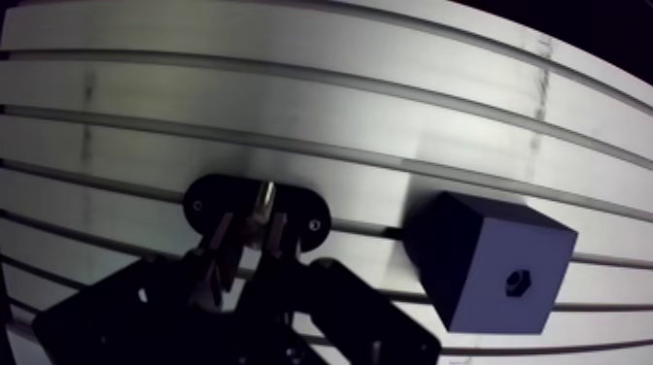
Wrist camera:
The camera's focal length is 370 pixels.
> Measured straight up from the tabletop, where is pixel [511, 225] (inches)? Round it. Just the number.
3
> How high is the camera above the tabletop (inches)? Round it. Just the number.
10
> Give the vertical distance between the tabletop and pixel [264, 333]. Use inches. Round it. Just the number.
7
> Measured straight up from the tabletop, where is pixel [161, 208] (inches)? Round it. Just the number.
0
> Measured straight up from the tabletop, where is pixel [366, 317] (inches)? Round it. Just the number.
6
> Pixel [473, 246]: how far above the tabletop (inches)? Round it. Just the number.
3
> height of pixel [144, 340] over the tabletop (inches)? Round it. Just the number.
7
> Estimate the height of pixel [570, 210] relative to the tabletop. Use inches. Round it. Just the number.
0
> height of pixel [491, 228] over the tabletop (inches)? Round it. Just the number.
3
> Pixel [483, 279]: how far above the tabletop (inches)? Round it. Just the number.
3
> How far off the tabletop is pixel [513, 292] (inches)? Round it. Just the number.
3
